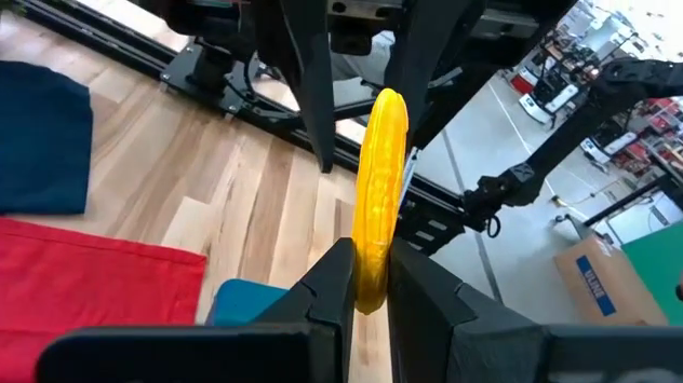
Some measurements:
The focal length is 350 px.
the thin yellow stick near 383,181 observed depth	4.0 inches
depth of the point at 27,142	15.1 inches
the point at 309,273 depth from viewpoint	3.1 inches
camera depth of the point at 532,220	132.1 inches
the point at 120,174 camera distance	16.7 inches
the point at 667,109 depth	164.1 inches
the point at 473,142 depth (from camera)	148.8 inches
